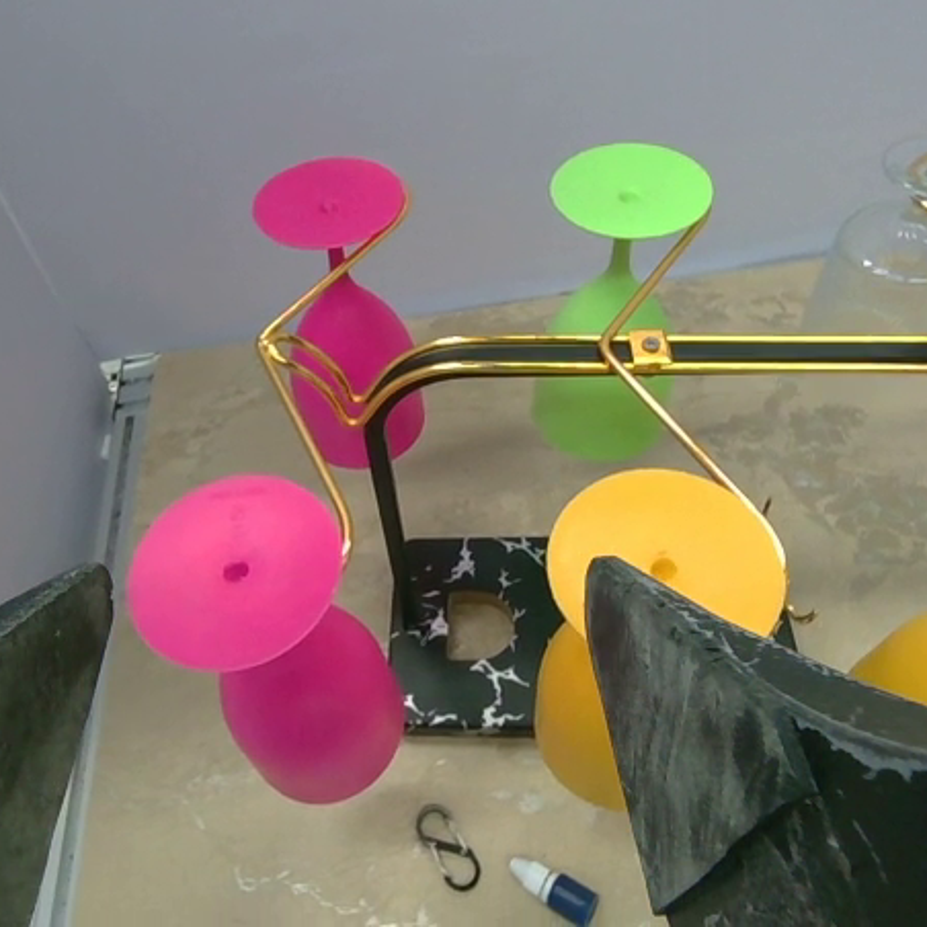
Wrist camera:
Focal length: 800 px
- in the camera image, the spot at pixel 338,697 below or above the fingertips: Below
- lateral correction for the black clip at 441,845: Right
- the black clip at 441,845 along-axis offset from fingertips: 6.1 cm
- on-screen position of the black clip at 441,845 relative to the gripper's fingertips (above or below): Below
